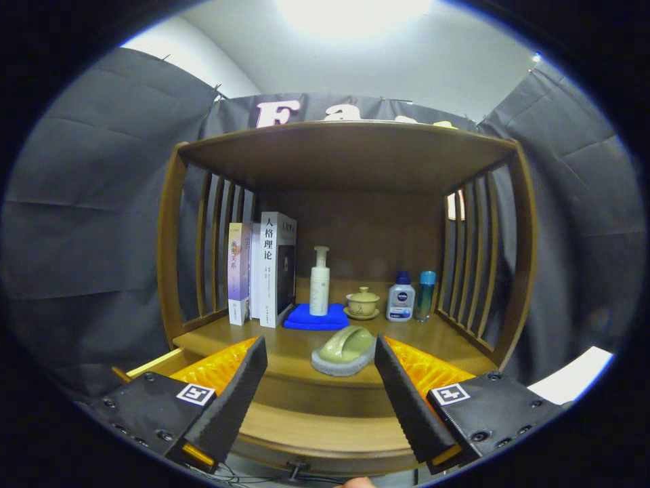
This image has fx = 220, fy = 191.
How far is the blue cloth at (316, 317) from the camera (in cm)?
47.3
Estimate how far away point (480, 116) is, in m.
1.00
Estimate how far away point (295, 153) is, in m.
0.35
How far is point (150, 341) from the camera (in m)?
0.66
